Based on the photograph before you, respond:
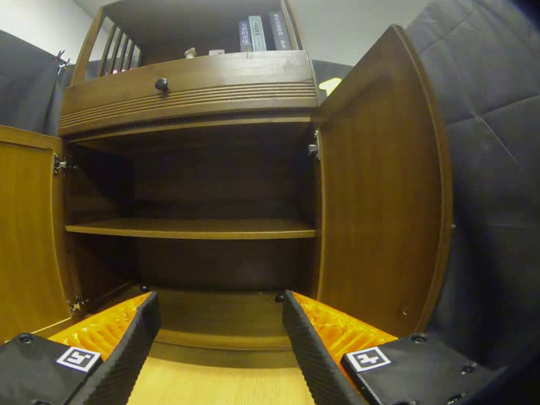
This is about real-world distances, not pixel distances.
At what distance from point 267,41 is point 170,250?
81.7cm

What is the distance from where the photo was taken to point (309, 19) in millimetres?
1278

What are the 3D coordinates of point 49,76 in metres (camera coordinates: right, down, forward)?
(-1.161, -0.791, 0.784)

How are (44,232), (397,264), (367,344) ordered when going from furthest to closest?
(44,232), (397,264), (367,344)

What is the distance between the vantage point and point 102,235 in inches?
22.45

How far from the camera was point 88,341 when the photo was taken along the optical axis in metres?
0.069

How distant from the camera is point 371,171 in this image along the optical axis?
246 mm

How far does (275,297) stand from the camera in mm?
761

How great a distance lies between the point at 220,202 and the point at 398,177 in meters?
0.617

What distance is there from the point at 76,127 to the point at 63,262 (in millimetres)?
341

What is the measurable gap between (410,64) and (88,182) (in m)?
0.670

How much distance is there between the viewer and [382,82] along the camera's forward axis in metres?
0.188

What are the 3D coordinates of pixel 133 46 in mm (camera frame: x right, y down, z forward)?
(-487, -686, 672)

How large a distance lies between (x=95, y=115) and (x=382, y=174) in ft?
1.658

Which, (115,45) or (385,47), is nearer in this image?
(385,47)

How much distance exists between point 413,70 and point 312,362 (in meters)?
0.209

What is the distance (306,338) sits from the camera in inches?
3.97

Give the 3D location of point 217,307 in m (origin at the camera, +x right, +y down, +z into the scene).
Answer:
(-0.139, 0.349, 0.659)

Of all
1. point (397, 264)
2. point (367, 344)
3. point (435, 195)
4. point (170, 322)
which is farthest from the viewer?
point (170, 322)

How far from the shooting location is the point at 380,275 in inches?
8.84

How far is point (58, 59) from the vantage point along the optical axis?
822mm

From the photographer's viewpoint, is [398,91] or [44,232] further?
[44,232]

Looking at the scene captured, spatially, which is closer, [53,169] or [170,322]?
[53,169]
